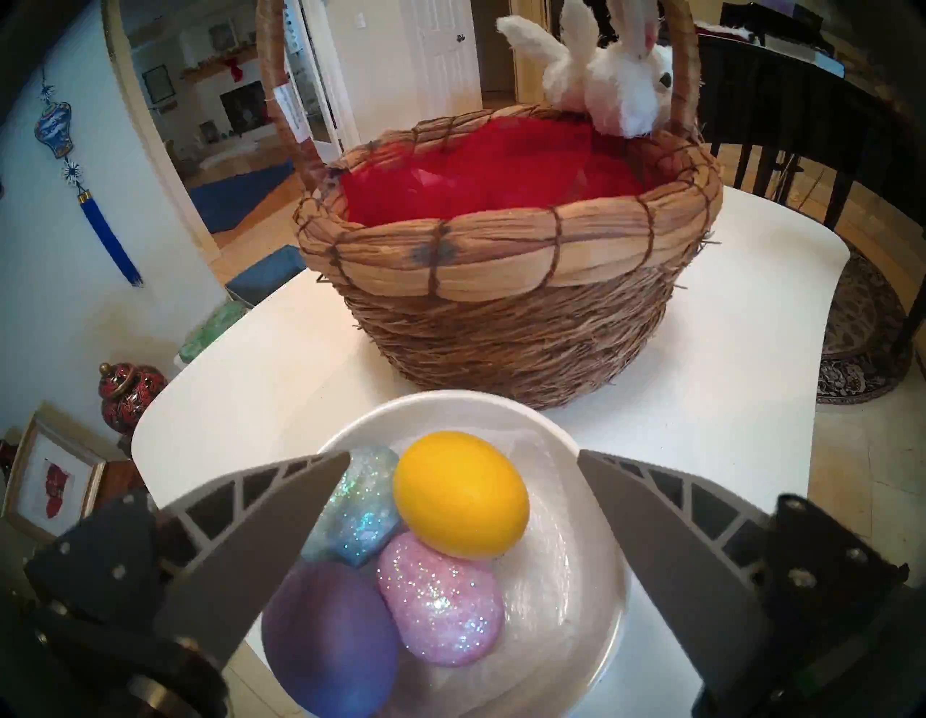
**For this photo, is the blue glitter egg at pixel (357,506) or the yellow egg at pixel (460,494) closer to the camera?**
the yellow egg

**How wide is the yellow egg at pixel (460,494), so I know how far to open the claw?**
4.8 centimetres

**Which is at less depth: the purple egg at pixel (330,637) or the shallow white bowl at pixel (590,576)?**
the purple egg

